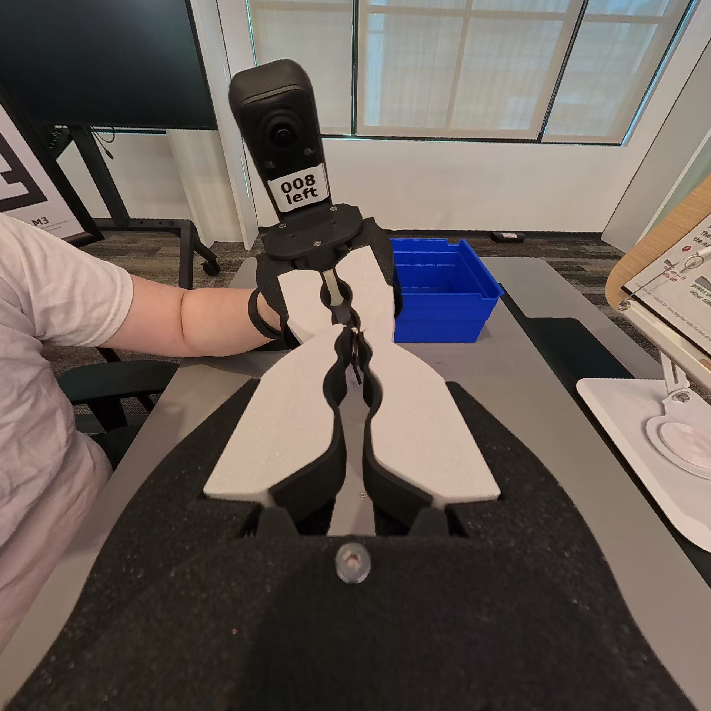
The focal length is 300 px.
Question: Say the depth of the spot at pixel (x=175, y=267).
Answer: Around 230 cm.

Question: Figure out the depth difference between the spot at pixel (x=475, y=179) and the closer spot at pixel (x=362, y=64)
Answer: The spot at pixel (x=475, y=179) is 44 cm farther back.

Question: Estimate depth: the spot at pixel (x=528, y=436).
Answer: I'd say 37 cm.

